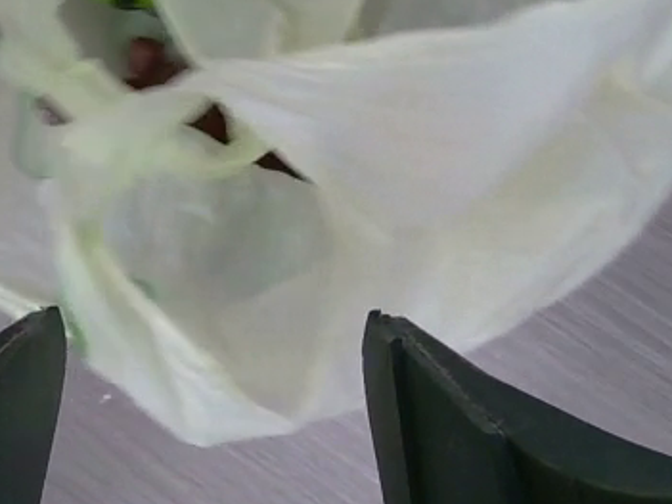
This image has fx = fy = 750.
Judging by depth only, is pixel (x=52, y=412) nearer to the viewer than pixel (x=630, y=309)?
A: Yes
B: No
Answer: A
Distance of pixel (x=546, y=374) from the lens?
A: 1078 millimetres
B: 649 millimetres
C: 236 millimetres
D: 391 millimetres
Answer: D
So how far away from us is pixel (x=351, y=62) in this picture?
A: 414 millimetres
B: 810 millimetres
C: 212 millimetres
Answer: C
